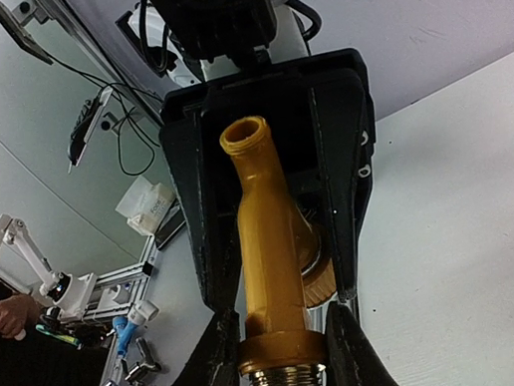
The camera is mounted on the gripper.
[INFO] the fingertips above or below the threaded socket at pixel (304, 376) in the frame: above
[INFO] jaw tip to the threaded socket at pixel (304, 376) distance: 2.1 centimeters
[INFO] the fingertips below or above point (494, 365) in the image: above
